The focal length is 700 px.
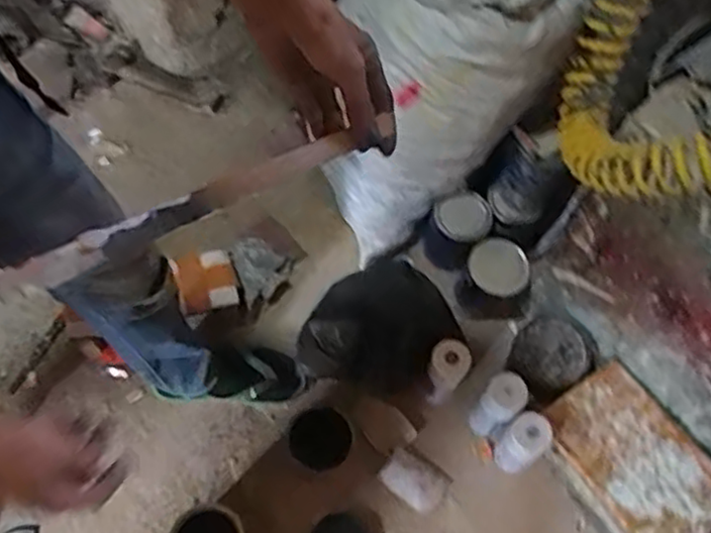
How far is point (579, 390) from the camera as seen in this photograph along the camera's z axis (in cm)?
116.5

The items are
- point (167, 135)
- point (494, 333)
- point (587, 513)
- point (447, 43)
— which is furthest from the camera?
point (167, 135)

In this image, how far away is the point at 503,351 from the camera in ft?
4.367

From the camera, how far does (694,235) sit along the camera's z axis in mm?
903

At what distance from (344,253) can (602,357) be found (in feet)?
1.756

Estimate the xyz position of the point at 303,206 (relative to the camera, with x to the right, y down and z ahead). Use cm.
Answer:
(-11.0, -12.7, 147.9)

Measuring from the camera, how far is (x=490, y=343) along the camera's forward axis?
1.335 metres

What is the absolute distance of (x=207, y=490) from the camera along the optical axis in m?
1.178

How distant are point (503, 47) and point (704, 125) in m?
0.306

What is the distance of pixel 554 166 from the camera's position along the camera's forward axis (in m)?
1.208

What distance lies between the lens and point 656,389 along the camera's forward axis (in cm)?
114.7

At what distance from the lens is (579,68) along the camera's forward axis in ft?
3.105

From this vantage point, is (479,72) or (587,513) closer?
(479,72)

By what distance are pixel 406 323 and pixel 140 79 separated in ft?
2.854

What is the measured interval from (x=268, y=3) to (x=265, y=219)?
3.105 feet

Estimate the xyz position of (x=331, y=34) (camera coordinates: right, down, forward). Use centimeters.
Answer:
(-1.6, -15.8, 47.5)

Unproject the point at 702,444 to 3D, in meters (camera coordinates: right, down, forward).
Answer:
(0.553, 0.284, 1.114)

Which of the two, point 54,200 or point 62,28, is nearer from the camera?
point 54,200

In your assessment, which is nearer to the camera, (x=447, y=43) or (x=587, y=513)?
(x=447, y=43)

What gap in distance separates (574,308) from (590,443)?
230mm

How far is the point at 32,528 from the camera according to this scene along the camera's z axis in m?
1.130

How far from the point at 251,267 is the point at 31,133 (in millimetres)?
737

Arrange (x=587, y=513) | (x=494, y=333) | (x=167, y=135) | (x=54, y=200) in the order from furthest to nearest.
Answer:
1. (x=167, y=135)
2. (x=494, y=333)
3. (x=587, y=513)
4. (x=54, y=200)
